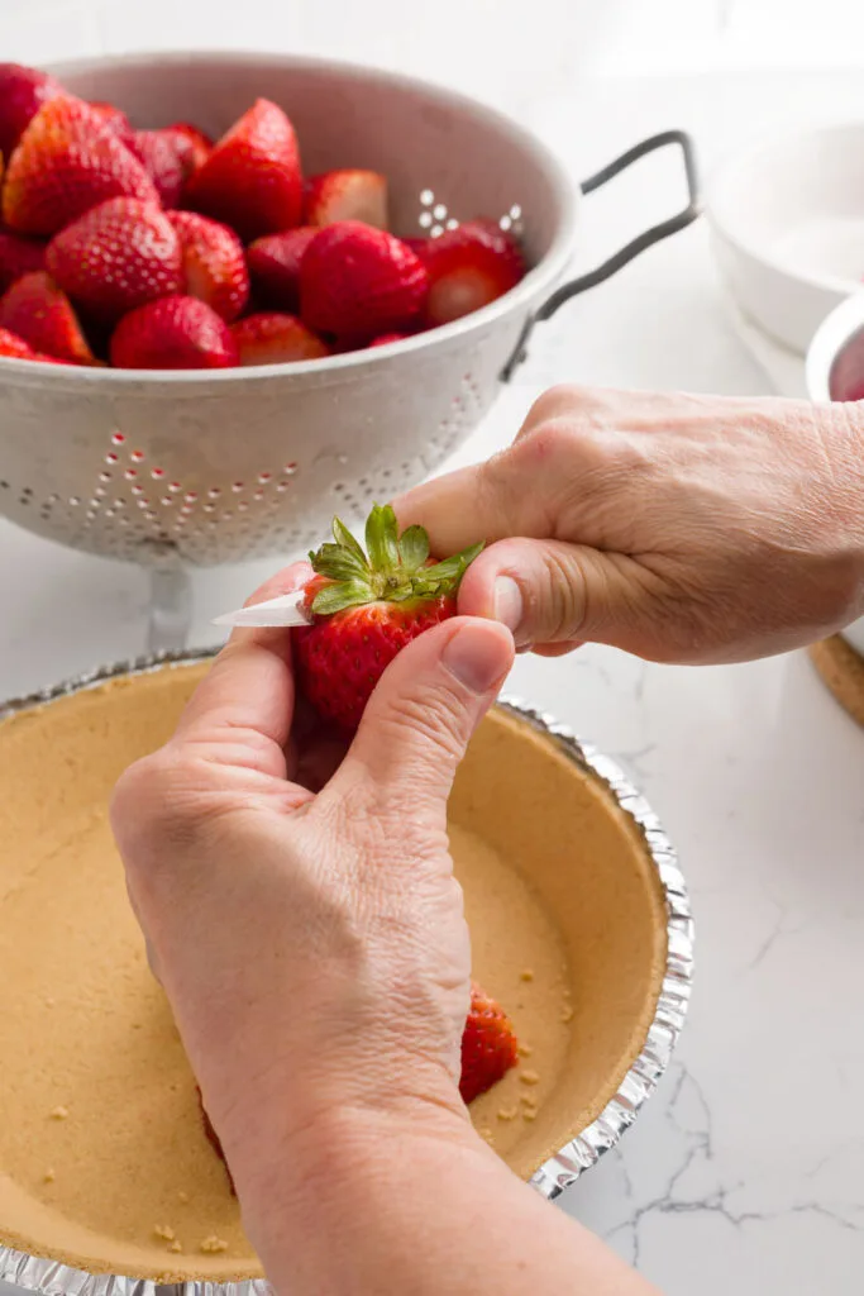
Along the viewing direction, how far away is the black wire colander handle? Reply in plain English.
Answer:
The distance from the camera to the black wire colander handle comes out to 59.3 centimeters.
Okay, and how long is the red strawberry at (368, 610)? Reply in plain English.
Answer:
Measured along its longest side, the red strawberry at (368, 610) is about 4.6 centimeters.
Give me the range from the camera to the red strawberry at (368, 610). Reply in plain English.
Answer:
The distance from the camera to the red strawberry at (368, 610) comes out to 46.0 centimeters.
